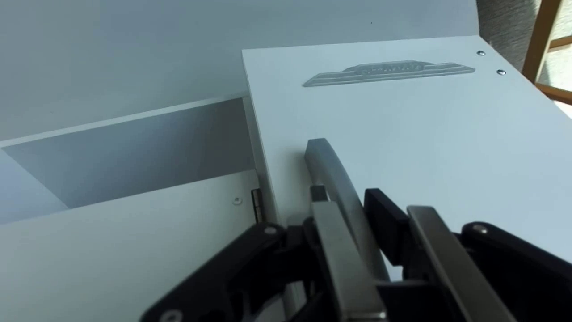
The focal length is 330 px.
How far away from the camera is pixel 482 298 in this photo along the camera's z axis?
0.078 m

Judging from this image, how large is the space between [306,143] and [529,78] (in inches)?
56.54

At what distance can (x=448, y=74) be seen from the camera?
28.4cm

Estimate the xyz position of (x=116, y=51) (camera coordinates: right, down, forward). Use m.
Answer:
(-0.180, -0.118, 0.347)

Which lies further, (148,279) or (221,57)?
(221,57)

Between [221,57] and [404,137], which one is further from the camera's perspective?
[221,57]

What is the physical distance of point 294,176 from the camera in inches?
8.13

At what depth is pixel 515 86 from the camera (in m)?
0.280

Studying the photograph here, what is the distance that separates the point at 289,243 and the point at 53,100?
15.04 inches

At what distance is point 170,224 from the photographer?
241mm

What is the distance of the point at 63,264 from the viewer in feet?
0.750

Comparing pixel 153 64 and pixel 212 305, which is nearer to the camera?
pixel 212 305

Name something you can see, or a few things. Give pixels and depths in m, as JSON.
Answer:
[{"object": "handle", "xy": [344, 197], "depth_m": 0.166}]

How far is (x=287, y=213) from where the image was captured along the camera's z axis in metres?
0.191

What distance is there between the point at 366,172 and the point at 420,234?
0.315 feet

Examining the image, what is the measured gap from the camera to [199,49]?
363 mm

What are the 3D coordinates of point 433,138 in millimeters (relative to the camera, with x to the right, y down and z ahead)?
(103, -17, 232)

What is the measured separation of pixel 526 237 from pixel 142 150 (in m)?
0.351
